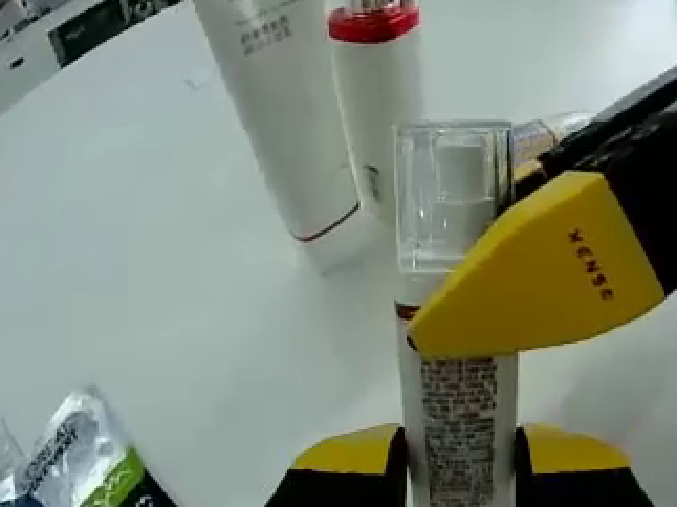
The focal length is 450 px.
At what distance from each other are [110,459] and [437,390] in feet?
0.673

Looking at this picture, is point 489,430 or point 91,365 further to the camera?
point 91,365

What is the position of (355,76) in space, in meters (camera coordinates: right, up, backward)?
(0.005, 0.086, -0.204)

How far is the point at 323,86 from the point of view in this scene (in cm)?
19.1

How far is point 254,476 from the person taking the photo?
189 millimetres

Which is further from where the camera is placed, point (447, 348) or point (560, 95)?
point (560, 95)

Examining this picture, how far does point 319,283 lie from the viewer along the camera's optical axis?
255 mm

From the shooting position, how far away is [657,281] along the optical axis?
0.192 feet

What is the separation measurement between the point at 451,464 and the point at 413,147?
0.076 metres

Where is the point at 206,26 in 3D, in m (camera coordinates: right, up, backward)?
(-0.055, 0.084, -0.149)

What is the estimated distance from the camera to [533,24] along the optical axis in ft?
1.486

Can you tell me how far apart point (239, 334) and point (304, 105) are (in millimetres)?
130

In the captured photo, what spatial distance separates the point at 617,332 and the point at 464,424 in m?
0.142

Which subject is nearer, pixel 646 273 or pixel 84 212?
pixel 646 273

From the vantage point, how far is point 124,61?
66.5cm

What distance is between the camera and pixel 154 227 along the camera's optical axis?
32.7 cm

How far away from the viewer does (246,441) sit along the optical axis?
7.93 inches

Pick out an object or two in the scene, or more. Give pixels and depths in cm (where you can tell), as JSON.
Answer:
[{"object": "foil sachet", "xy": [95, 501]}, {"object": "clear cap", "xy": [453, 181]}, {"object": "white table", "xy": [137, 239], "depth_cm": 32.1}, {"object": "red band", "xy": [374, 24]}, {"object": "white tube", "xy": [279, 49], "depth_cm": 16.6}]
